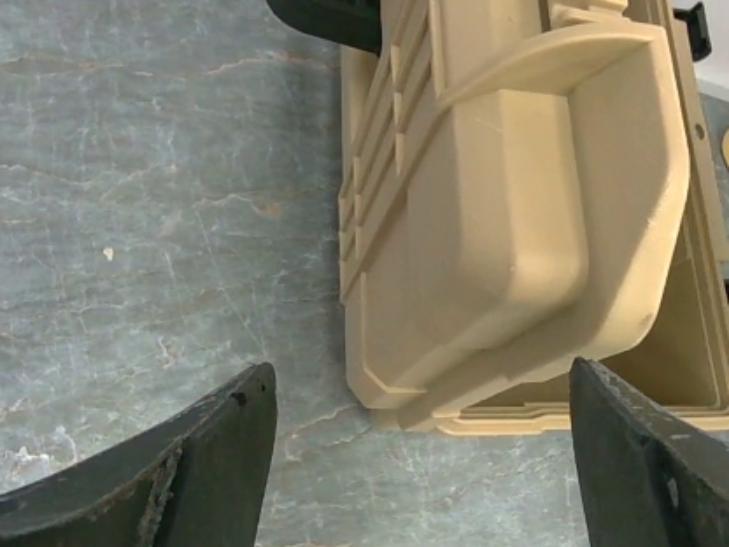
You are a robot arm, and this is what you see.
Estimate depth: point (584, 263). 6.5 in
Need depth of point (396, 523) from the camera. 20.5 in
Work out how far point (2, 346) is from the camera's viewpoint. 19.2 in
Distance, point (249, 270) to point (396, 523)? 8.9 in
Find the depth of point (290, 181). 23.1 in
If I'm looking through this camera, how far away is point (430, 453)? 21.5 in
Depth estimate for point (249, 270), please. 21.7 in
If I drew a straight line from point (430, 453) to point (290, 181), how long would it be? 9.9 in
